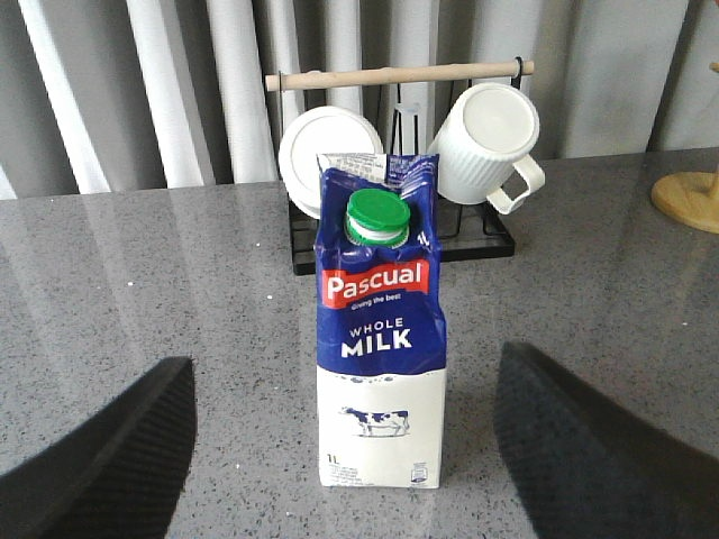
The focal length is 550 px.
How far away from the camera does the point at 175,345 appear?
0.459m

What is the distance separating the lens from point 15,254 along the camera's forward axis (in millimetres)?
576

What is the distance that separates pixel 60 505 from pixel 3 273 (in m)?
0.579

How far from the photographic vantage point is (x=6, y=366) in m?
0.444

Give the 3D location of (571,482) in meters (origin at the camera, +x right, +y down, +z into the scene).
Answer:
(0.031, 0.035, 0.083)

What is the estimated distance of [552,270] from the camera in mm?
533

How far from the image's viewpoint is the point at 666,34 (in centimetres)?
64.4

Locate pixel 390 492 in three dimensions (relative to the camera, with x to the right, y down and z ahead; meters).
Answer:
(0.019, 0.154, 0.345)

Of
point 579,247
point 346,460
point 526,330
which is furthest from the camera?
point 579,247

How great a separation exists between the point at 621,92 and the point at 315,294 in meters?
0.474

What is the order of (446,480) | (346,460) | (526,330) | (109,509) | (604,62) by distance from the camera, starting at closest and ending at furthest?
(109,509)
(346,460)
(446,480)
(526,330)
(604,62)

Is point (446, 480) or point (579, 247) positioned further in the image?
point (579, 247)

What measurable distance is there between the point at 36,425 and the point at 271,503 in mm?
187

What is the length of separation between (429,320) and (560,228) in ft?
1.217

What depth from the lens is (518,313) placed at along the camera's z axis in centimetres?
48.0

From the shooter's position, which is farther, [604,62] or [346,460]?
[604,62]

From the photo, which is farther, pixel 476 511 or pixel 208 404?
pixel 208 404

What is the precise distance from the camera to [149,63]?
1.959 ft

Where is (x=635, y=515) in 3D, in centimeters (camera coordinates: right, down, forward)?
(3.4, 3.3, 6.8)

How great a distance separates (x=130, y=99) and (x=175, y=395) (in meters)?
0.634

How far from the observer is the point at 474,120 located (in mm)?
458

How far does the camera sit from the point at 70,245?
58.8 centimetres

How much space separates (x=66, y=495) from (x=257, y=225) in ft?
1.819
